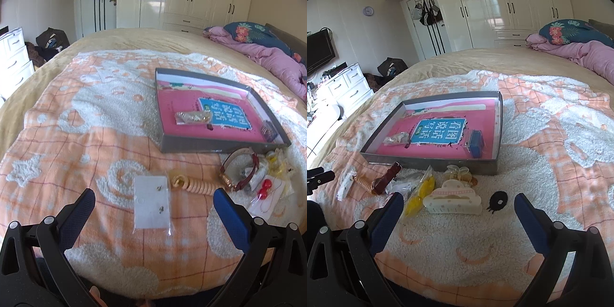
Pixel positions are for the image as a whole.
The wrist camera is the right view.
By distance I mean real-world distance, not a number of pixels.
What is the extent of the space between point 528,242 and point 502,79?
45.4 cm

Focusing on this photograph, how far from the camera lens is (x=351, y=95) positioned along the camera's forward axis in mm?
1163

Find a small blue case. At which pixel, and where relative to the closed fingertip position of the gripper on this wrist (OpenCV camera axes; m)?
[476, 143], offset (0.026, -0.054, 0.104)

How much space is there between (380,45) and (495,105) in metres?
2.586

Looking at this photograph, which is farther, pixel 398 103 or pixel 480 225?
pixel 398 103

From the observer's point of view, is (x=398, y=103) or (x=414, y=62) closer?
(x=398, y=103)

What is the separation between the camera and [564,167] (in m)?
0.185

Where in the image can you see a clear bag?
(420, 196)

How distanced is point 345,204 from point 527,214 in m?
0.337

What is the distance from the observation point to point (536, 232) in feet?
0.223

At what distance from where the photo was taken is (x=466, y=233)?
6.33 inches

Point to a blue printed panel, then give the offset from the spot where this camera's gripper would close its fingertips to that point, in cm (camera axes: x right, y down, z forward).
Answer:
(440,132), offset (-4.5, -8.5, 18.8)

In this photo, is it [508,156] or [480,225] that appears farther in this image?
[508,156]

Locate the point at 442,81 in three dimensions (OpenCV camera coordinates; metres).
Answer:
(-0.078, -0.311, 0.574)

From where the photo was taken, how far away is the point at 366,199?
0.230 m

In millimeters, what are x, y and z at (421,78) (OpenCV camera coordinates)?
(-223, -428, 729)

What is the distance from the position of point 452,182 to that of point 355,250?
15.4cm

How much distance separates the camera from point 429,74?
0.756 m

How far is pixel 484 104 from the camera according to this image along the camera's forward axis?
1.198ft

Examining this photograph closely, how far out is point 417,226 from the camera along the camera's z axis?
7.07 inches
